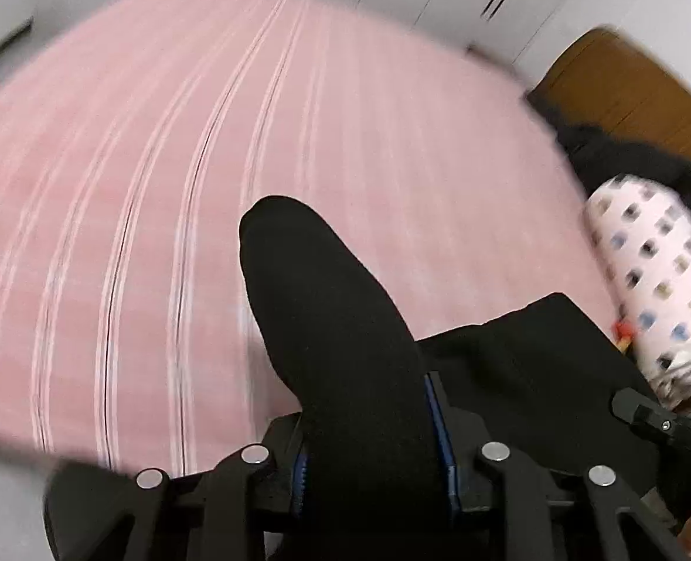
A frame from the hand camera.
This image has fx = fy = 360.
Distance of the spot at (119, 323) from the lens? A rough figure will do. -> around 35 cm
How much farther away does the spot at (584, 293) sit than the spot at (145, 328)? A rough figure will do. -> around 37 cm
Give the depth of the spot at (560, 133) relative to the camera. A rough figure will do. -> around 123 cm
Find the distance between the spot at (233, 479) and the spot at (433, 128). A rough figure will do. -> around 94 cm
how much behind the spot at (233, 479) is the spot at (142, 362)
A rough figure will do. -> around 27 cm
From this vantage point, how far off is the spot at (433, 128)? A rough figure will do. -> around 86 cm
